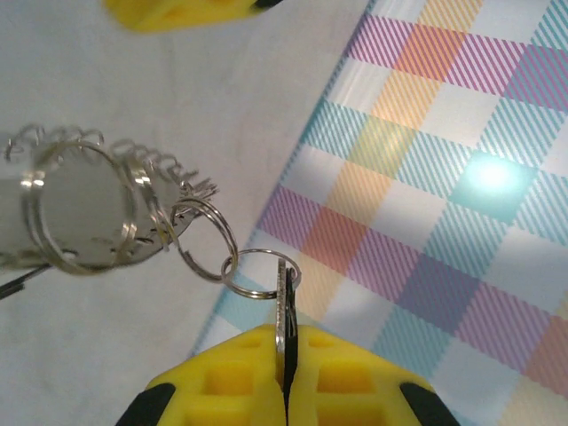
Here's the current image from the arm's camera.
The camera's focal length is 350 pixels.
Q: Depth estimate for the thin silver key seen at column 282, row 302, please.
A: around 77 mm
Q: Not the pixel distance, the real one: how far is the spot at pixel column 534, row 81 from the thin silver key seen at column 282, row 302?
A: around 605 mm
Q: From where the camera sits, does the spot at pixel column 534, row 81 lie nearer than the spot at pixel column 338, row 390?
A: no
